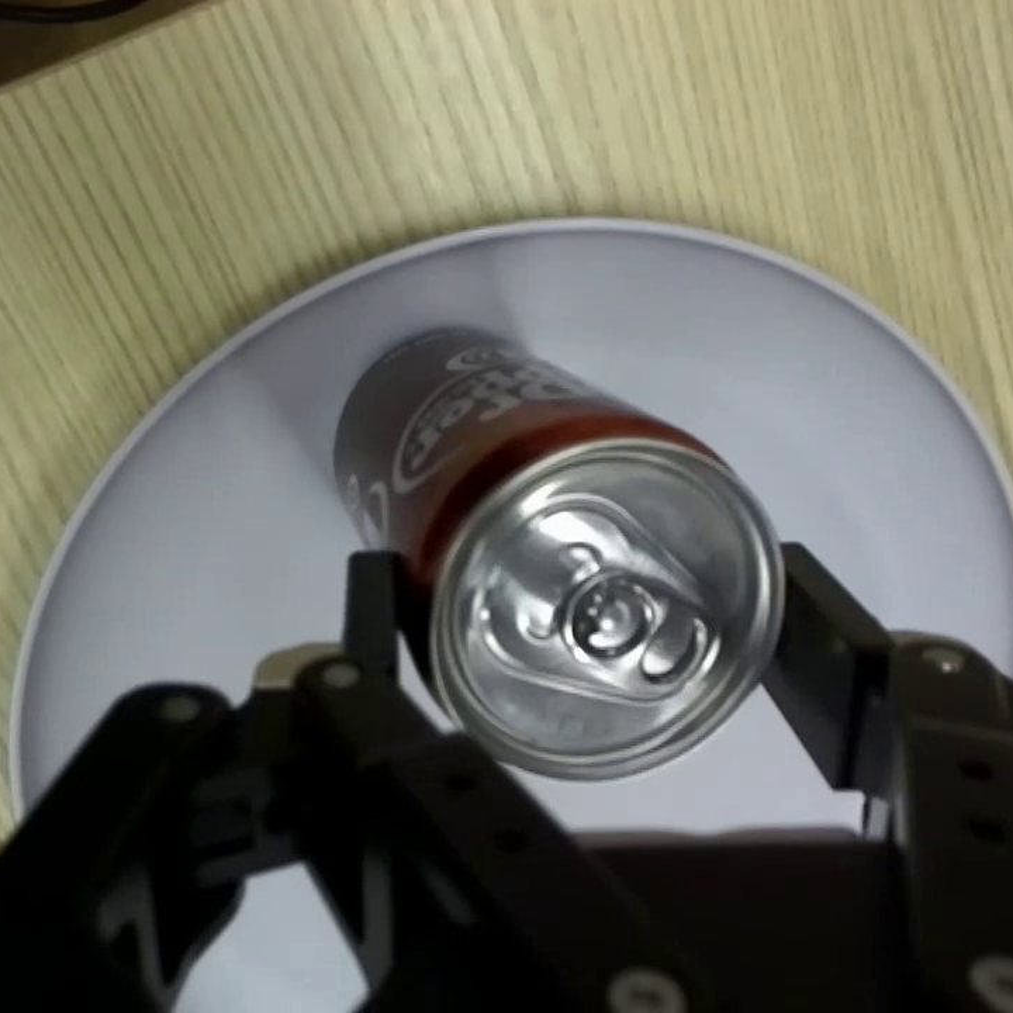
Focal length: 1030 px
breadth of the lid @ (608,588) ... 5 centimeters
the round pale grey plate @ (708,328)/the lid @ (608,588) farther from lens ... the round pale grey plate
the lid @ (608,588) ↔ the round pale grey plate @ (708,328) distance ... 12 centimeters
